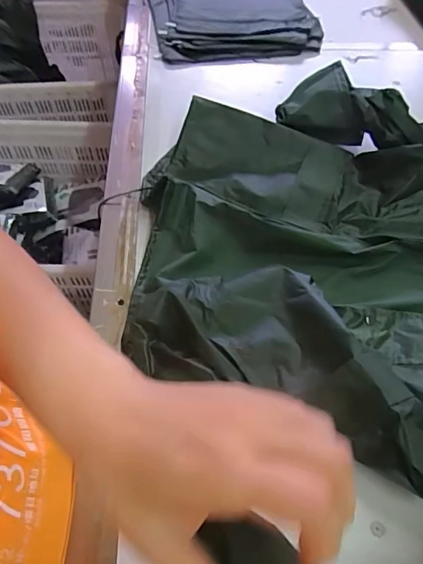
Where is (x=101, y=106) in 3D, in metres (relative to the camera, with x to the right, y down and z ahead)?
(-0.363, -0.582, 1.570)

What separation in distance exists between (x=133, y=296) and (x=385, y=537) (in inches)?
14.47

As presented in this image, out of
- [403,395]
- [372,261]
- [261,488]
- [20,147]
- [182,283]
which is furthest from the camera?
[20,147]

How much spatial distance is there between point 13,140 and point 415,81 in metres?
1.162

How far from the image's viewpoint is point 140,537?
17.9 cm

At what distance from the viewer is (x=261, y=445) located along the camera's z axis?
16.6cm

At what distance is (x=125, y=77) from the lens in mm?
848

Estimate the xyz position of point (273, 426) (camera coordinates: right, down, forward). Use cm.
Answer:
(2.6, 6.0, 17.5)

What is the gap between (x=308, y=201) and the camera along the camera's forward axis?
1.996ft

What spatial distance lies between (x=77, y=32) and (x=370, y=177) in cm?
169.4

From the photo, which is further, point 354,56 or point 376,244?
point 354,56

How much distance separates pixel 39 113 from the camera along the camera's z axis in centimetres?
159.9

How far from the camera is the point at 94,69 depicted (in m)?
2.034

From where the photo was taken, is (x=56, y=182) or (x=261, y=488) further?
(x=56, y=182)

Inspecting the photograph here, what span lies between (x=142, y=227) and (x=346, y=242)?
0.274 meters

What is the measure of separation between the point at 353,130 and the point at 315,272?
0.245 m

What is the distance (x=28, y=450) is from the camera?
1.103 feet

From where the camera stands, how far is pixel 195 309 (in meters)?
0.485

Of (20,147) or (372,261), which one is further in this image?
(20,147)

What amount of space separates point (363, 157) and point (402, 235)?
0.468 feet

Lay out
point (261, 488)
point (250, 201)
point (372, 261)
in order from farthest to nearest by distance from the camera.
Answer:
1. point (250, 201)
2. point (372, 261)
3. point (261, 488)

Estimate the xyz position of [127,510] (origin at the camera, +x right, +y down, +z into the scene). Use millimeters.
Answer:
(-34, 95, 177)

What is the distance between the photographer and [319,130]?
65.8cm
